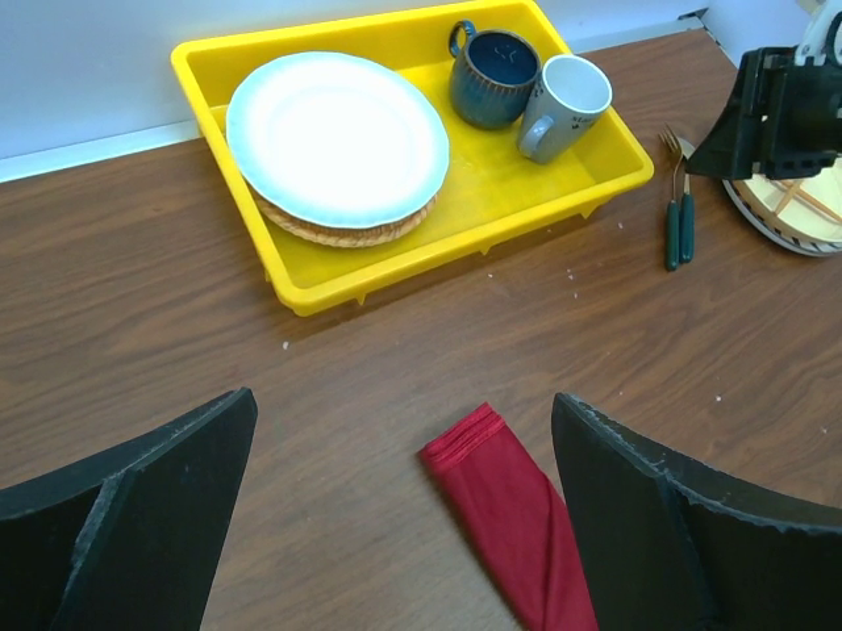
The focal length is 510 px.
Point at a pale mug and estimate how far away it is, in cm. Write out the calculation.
Pixel: (571, 92)
Edges: (530, 95), (590, 125)
Apparent size = √((590 - 530)² + (125 - 95)²) = 67 px
Physical size ≈ 6.1 cm
Distance = focal length · physical size / apparent size = 510 · 6.1 / 67 = 46.4 cm
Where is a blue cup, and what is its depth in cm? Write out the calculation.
Pixel: (495, 66)
Edges: (475, 126), (501, 30)
Apparent size = √((501 - 475)² + (126 - 30)²) = 99 px
Physical size ≈ 9.3 cm
Distance = focal length · physical size / apparent size = 510 · 9.3 / 99 = 47.9 cm
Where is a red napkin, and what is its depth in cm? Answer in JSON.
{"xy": [513, 513], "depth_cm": 37.4}
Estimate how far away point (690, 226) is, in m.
0.537
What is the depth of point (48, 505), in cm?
7.0
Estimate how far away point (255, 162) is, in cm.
39.7
